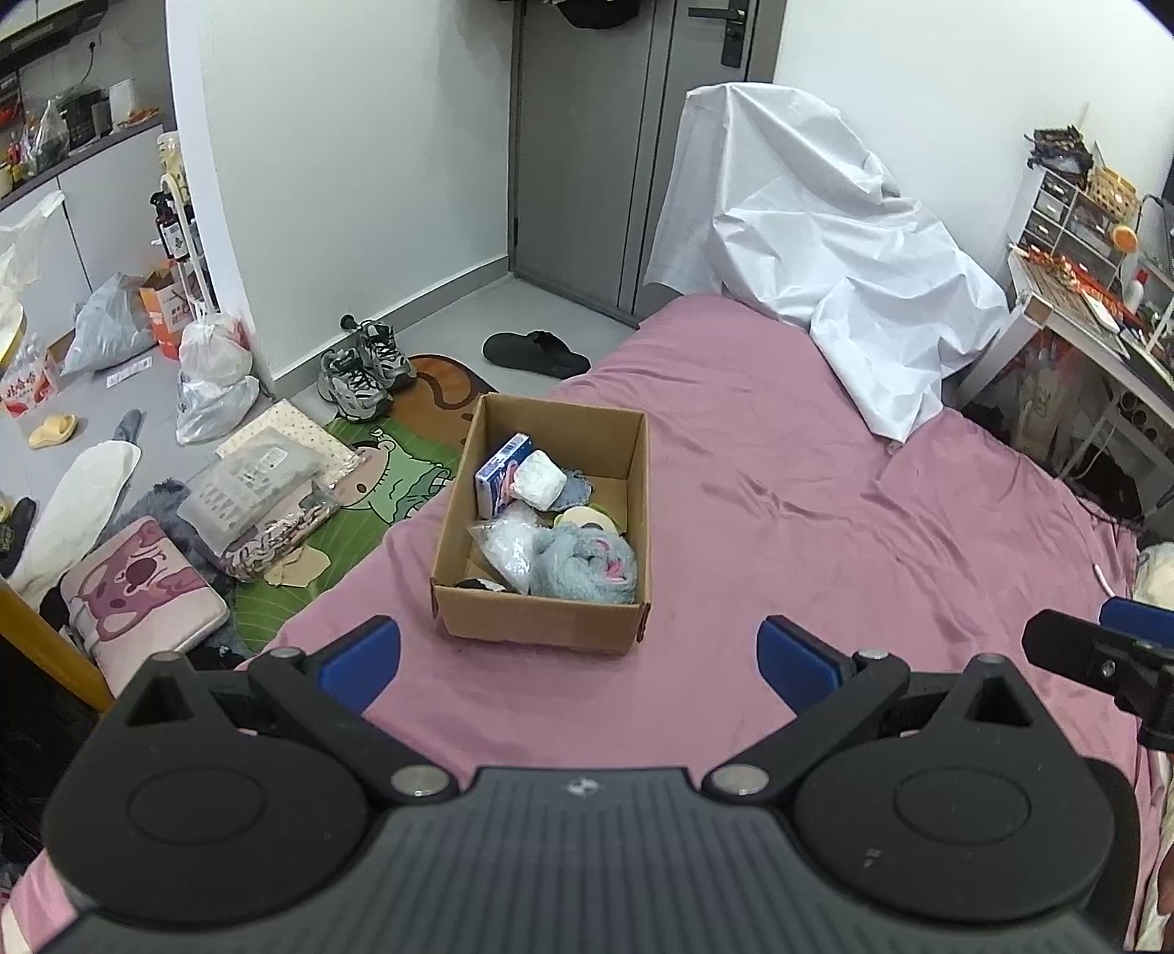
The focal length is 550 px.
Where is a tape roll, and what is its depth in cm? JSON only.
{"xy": [588, 519], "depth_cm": 48.1}
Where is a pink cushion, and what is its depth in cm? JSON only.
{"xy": [140, 588], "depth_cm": 77.9}
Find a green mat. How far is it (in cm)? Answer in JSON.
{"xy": [382, 478], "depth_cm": 113.0}
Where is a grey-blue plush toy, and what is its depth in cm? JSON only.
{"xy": [584, 566], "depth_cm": 41.7}
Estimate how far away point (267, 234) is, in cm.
100.8
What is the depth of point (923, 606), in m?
0.458
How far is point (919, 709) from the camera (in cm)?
7.8
